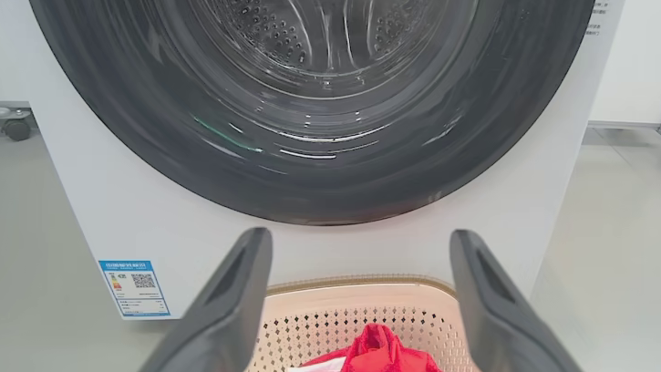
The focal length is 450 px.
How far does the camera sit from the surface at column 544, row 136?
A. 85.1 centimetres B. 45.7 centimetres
B
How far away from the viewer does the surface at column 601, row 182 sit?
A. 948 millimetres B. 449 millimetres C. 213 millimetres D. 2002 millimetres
A
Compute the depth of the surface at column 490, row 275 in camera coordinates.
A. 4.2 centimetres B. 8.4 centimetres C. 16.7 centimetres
B
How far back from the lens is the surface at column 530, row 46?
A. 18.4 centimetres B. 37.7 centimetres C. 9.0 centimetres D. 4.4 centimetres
B
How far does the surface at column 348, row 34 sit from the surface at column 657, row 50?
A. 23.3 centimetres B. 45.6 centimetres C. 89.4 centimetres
C
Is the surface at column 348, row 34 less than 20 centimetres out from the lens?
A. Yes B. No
B
